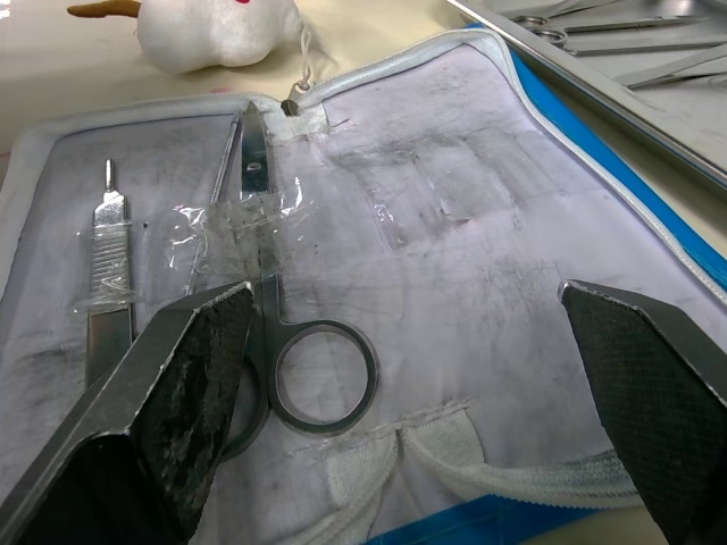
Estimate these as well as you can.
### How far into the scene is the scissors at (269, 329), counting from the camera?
10.3 centimetres

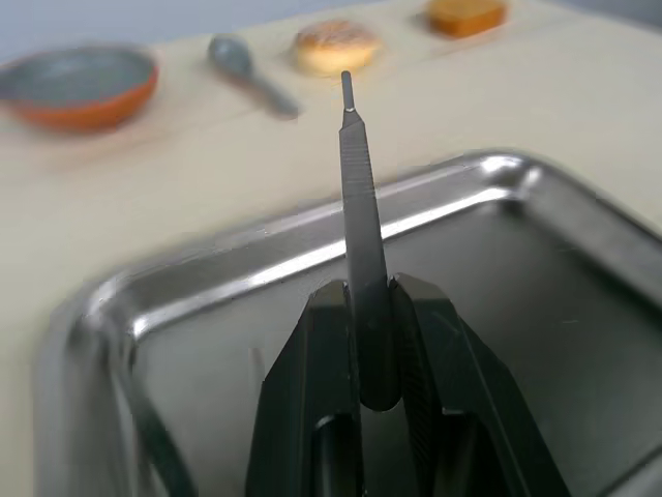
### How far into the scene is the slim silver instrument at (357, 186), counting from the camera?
11.2 centimetres

